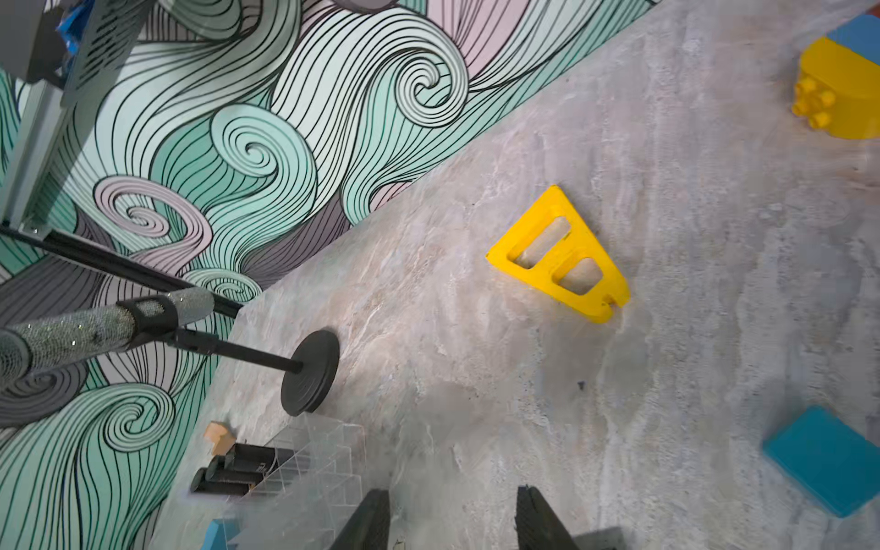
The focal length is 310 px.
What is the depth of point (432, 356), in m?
0.30
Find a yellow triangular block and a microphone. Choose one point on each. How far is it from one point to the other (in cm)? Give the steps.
Yellow triangular block: pixel (579, 247), depth ≈ 23.6 cm
Microphone: pixel (154, 316), depth ≈ 28.1 cm
Offset across the image ≈ 37.2 cm
Depth offset = 28.1 - 23.6 = 4.5 cm
Distance = sqrt(offset across the image^2 + depth offset^2) = sqrt(37.2^2 + 4.5^2) = 37.5 cm
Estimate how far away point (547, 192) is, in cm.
26.6
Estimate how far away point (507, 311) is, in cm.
26.8
